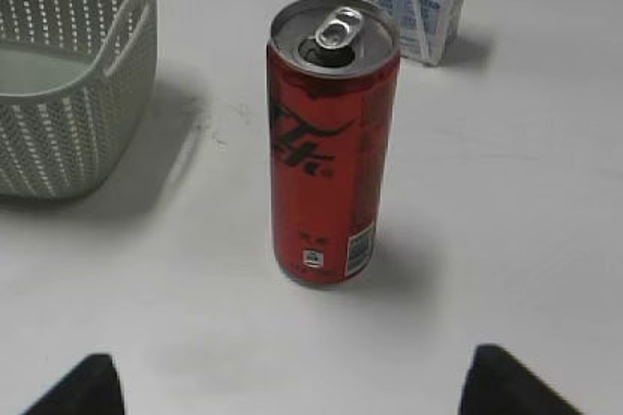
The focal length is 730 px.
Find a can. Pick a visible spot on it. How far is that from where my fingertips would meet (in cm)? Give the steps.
Where the fingertips would meet: at (295, 411), depth ≈ 12.1 cm
Can: at (334, 44), depth ≈ 29.1 cm
Ahead = object depth - fingertip depth = 29.1 - 12.1 = 17.0 cm
Right of the fingertips ≈ 1.4 cm
Down from the fingertips ≈ -11.0 cm
Distance = √(ahead² + right² + down²) = √(17.0² + 1.4² + (-11.0)²) = 20.3 cm
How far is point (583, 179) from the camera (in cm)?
44.3
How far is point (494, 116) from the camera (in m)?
0.478
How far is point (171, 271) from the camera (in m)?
0.400
